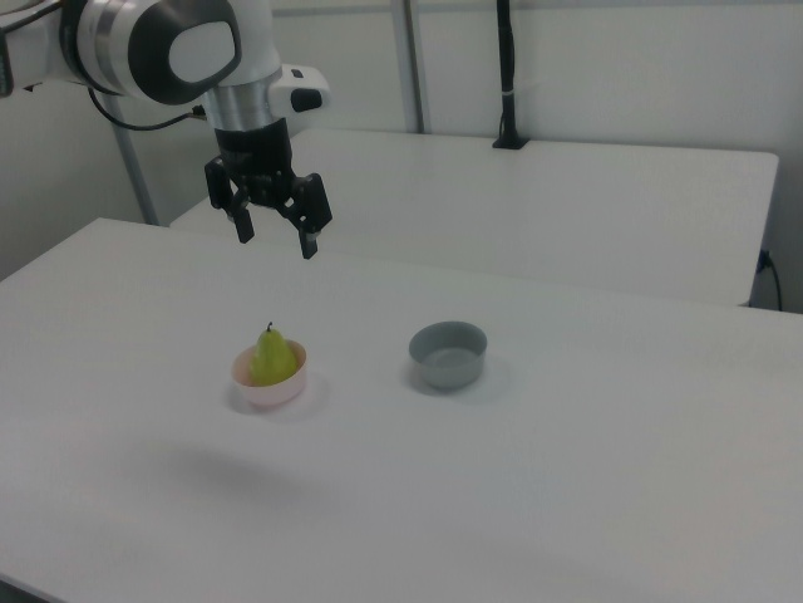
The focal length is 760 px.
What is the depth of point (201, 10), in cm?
66.0
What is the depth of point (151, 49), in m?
0.637
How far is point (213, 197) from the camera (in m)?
0.890
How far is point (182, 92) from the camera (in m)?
0.671
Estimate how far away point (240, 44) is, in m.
0.714
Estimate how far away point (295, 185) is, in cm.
82.5
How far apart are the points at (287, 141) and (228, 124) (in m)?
0.076
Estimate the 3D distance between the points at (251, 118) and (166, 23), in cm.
14.1
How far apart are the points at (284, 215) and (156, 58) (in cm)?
24.2
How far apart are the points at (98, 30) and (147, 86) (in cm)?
6.3
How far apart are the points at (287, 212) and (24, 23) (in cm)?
30.5
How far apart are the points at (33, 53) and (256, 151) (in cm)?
22.0
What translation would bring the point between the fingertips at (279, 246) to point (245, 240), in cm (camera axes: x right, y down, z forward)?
-4.3, -0.8, 1.1
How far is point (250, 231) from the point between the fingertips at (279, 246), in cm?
4.5
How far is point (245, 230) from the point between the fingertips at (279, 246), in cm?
4.7
